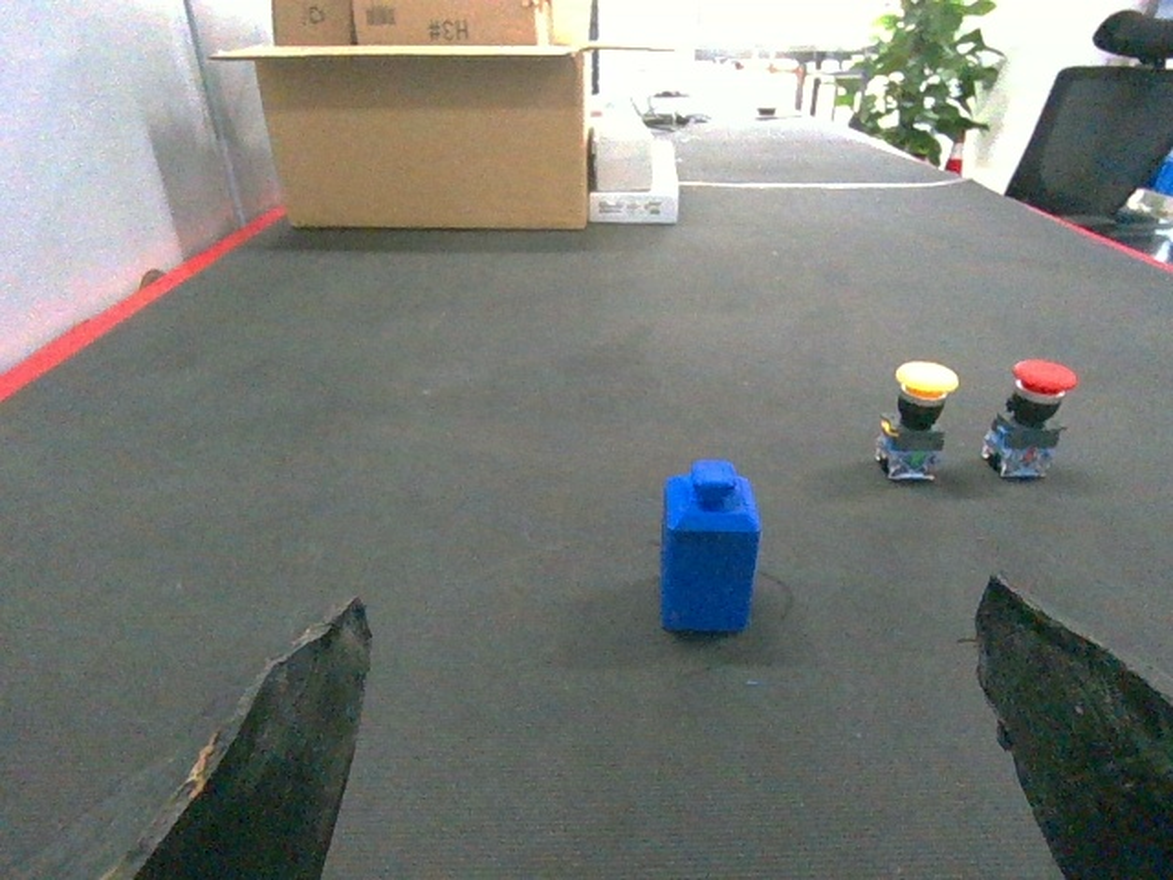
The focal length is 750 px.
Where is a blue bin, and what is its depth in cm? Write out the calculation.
Location: (710, 512)
Opposite edges: (662, 546), (757, 546)
Span in pixels = 757 - 662 = 95 px
Real span ~ 4.7 cm
Depth = focal length * real span / span in pixels = 750 * 4.7 / 95 = 37.1 cm
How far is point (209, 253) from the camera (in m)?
1.014
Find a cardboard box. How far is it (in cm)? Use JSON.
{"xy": [323, 28], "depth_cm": 102.1}
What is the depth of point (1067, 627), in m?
0.088
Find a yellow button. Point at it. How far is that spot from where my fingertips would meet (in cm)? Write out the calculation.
Where the fingertips would meet: pixel (667, 624), depth ~ 10.0 cm
Yellow button: pixel (926, 380), depth ~ 48.5 cm
Ahead = object depth - fingertip depth = 48.5 - 10.0 = 38.5 cm
Right of the fingertips ~ 20.3 cm
Down from the fingertips ~ -7.2 cm
Total distance = sqrt(ahead**2 + right**2 + down**2) = sqrt(38.5**2 + 20.3**2 + (-7.2)**2) = 44.1 cm
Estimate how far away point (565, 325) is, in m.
0.790
